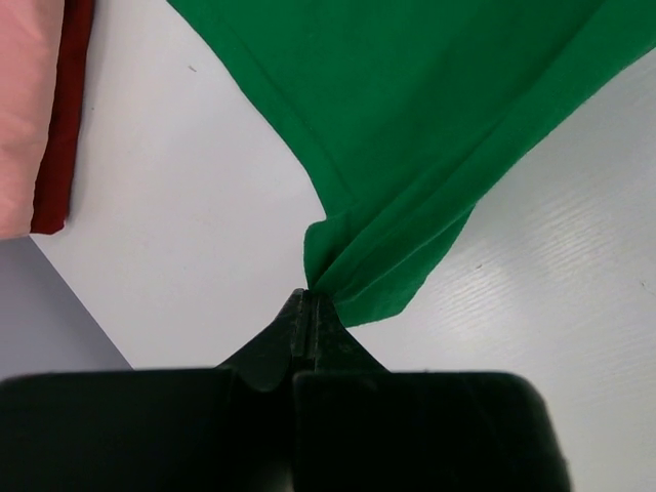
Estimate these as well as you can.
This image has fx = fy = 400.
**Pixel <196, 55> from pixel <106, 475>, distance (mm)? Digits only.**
290

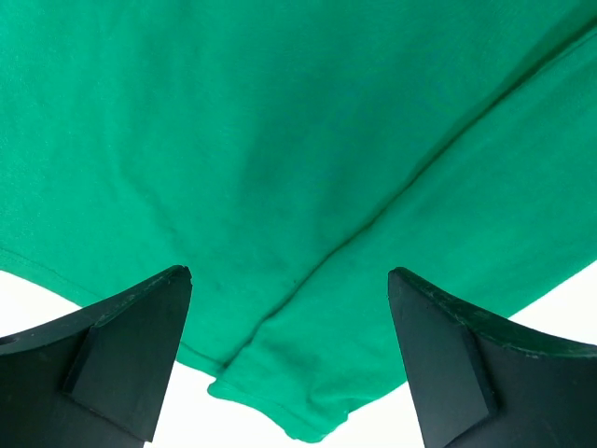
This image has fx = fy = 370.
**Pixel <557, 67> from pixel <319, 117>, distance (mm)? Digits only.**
88

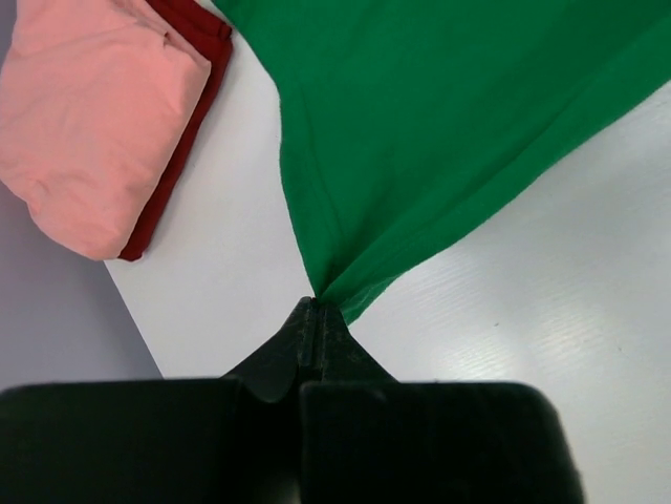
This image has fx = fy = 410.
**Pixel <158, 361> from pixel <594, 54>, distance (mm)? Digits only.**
496

